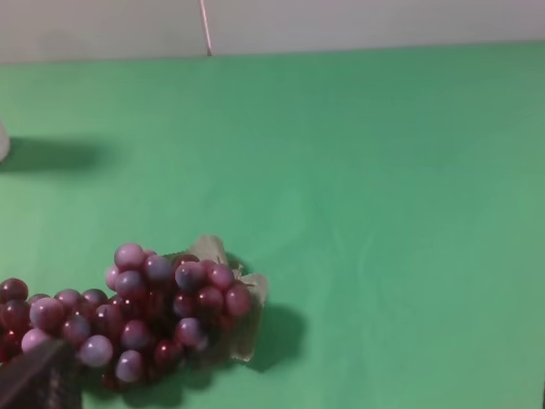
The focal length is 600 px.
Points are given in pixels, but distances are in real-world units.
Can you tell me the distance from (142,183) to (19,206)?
0.333ft

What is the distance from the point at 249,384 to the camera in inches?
15.20

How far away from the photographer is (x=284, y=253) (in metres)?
0.464

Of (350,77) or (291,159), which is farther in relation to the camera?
(350,77)

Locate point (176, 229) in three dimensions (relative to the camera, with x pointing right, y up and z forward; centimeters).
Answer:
(-7.7, -2.0, 48.8)

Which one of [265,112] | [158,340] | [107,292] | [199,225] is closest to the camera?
[158,340]

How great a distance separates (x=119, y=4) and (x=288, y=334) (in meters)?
0.404

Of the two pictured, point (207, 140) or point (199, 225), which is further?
point (207, 140)

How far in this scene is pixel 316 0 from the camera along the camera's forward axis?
63.1cm

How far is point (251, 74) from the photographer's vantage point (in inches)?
25.40

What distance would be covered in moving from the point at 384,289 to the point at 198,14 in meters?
0.368

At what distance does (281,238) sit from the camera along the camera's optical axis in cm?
47.5

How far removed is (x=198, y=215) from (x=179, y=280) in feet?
0.417

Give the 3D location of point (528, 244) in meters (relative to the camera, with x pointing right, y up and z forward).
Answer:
(0.195, -0.030, 0.458)

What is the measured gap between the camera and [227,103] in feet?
2.000

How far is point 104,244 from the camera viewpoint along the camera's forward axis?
18.88 inches

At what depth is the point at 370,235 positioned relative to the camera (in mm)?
473

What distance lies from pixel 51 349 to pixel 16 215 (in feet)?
1.419

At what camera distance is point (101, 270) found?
1.511 feet

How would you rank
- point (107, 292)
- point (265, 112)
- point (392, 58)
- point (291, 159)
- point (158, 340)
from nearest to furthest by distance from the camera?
point (158, 340) < point (107, 292) < point (291, 159) < point (265, 112) < point (392, 58)

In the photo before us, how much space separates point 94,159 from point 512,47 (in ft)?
1.492

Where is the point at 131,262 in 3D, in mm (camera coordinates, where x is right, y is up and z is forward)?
(-87, -36, 376)

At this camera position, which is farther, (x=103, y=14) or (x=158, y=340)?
(x=103, y=14)
